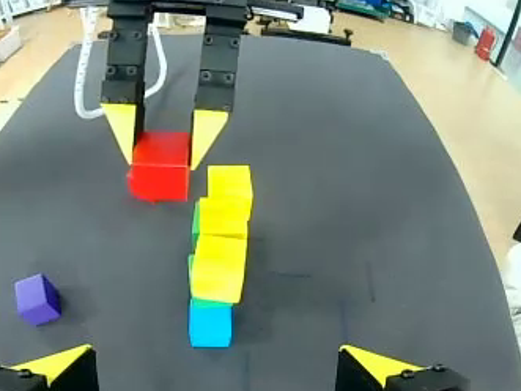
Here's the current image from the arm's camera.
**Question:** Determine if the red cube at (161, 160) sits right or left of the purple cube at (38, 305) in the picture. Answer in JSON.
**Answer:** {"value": "right"}

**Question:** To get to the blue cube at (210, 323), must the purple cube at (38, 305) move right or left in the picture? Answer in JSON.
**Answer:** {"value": "right"}

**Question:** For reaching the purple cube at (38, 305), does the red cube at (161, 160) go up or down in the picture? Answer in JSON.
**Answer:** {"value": "down"}

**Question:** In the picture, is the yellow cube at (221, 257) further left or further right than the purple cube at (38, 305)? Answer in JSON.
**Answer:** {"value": "right"}

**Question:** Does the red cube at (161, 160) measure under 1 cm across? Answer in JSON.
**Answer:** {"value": false}

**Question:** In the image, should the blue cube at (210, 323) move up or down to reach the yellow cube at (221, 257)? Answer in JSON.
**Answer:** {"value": "up"}

